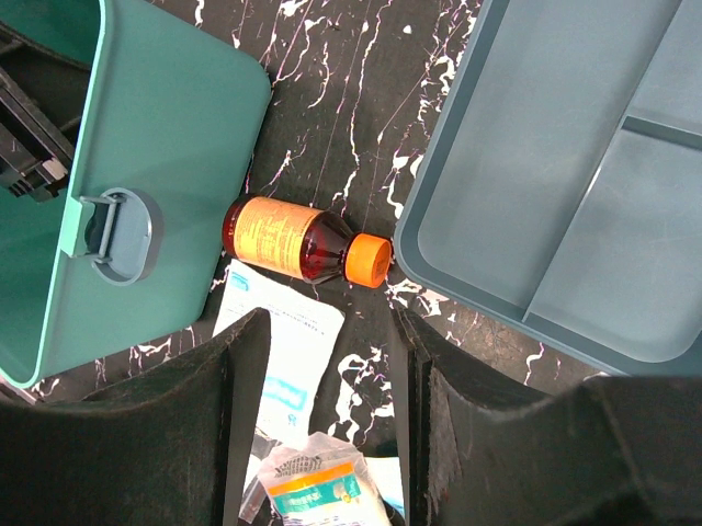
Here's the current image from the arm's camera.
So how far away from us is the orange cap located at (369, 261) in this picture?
Roughly 9.2 in from the viewpoint.

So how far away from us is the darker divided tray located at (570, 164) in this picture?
Roughly 8.5 in from the viewpoint.

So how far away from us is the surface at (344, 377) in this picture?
Roughly 11.4 in from the viewpoint.

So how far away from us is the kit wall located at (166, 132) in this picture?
Roughly 8.8 in from the viewpoint.

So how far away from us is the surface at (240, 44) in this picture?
Roughly 11.5 in from the viewpoint.

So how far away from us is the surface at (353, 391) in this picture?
Roughly 11.4 in from the viewpoint.

